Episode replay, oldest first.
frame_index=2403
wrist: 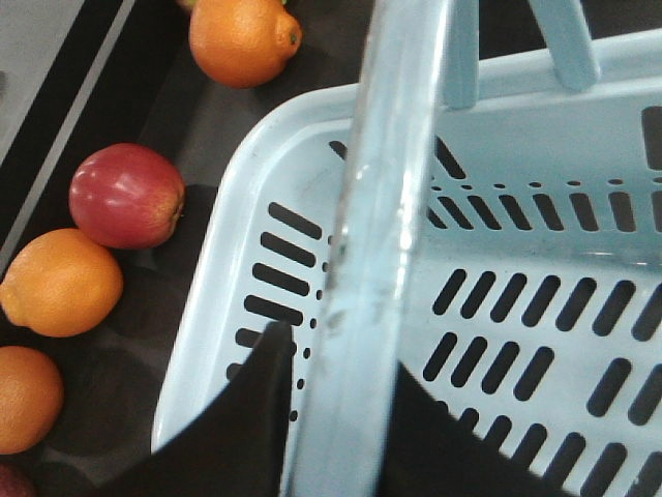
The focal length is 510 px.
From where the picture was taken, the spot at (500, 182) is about 25.3 cm away.
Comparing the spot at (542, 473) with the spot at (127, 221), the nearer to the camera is the spot at (542, 473).
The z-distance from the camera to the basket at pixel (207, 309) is 23.1 cm.
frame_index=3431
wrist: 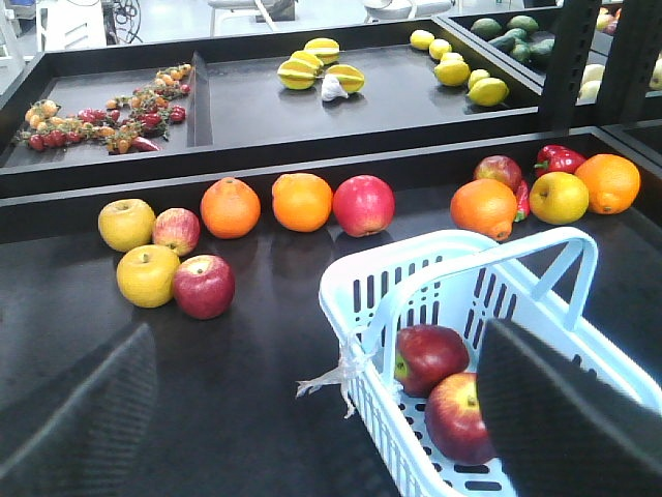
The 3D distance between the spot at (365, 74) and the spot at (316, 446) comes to 108.0 cm.
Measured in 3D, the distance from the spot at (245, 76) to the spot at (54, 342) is 95.6 cm.
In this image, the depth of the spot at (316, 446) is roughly 51.2 cm.
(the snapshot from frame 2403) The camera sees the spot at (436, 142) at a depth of 23.6 cm.
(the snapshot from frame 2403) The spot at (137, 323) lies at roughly 46.4 cm from the camera.
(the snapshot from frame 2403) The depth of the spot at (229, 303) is 23.4 cm.
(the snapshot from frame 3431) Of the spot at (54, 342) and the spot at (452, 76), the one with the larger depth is the spot at (452, 76).
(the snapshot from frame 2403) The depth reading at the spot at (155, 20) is 54.9 cm.
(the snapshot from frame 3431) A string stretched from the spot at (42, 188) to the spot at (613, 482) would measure 96.4 cm.
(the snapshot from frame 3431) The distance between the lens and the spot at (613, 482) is 7.1 cm.
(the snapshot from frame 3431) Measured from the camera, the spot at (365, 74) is 138.2 cm away.
